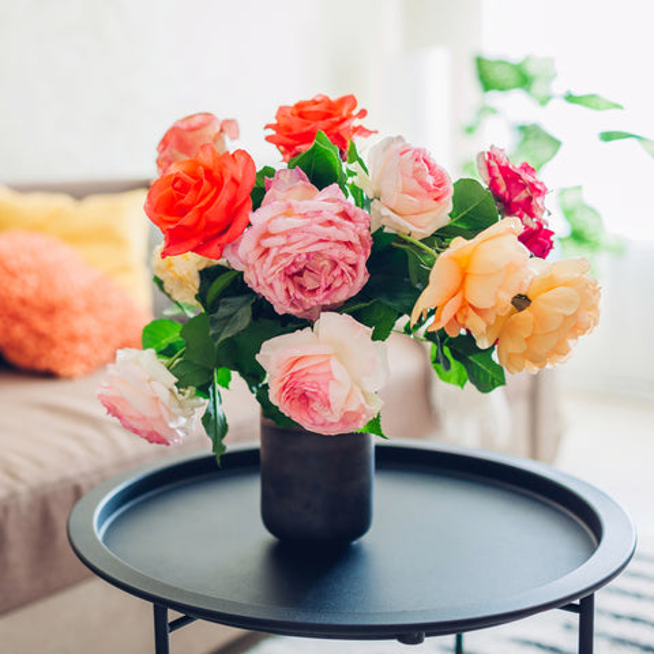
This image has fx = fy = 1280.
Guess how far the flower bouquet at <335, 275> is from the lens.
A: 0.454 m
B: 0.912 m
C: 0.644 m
B
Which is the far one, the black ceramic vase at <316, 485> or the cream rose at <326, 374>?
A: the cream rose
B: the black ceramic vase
B
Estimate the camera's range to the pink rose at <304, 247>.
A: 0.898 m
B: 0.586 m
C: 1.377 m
A
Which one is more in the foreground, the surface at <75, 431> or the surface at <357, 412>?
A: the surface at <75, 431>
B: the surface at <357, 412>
B
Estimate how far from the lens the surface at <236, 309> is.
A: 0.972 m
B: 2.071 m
A
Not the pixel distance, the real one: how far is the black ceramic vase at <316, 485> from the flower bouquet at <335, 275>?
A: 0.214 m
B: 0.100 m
A
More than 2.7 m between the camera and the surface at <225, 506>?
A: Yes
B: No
B
